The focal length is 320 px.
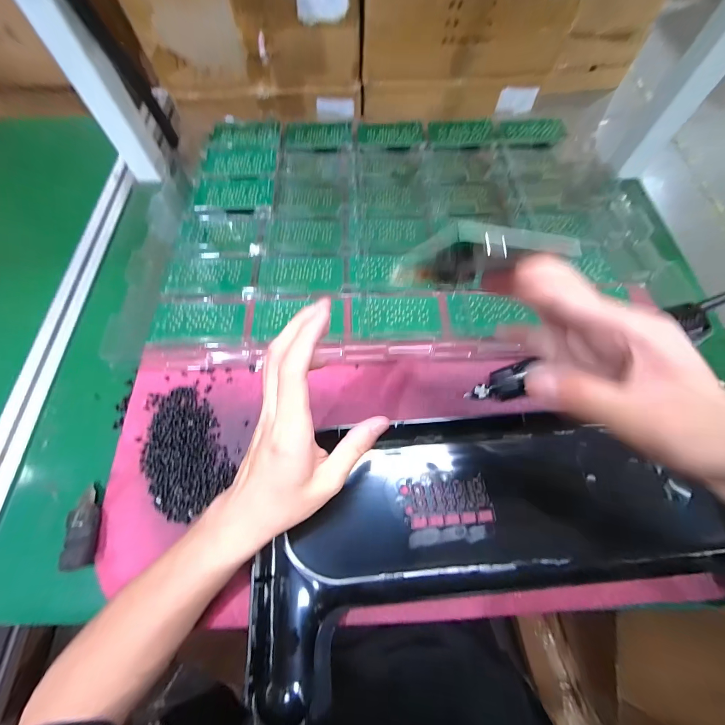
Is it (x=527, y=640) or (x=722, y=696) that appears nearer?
(x=722, y=696)

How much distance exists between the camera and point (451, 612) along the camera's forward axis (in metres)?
0.273

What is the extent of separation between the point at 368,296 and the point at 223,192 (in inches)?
10.42

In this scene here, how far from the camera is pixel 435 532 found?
294 mm

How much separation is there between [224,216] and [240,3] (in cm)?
62.5

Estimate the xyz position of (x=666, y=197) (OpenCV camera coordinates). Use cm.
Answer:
(166.3, -90.4, 174.8)

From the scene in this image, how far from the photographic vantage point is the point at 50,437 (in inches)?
13.38

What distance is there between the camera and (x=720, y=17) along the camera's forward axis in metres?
0.360

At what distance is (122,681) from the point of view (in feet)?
0.714

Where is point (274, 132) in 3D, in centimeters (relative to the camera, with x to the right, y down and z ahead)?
(-14.1, -36.8, 51.1)

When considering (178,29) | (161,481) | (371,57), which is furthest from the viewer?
(371,57)

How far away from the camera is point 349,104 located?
2.898ft

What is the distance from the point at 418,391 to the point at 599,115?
8.740 feet

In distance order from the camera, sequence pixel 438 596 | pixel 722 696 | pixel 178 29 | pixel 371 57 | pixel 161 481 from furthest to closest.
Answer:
pixel 371 57
pixel 178 29
pixel 722 696
pixel 161 481
pixel 438 596

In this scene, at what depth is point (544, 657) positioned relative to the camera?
0.724 metres

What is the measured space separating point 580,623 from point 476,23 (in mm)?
1310

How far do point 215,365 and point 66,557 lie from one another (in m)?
0.206

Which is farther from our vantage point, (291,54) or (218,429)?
(291,54)

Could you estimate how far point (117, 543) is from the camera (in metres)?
0.291

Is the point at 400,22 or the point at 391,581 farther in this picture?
the point at 400,22

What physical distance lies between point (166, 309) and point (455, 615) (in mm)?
431

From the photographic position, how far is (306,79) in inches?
32.96

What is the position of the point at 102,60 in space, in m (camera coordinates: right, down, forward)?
(-0.307, -0.358, 0.378)
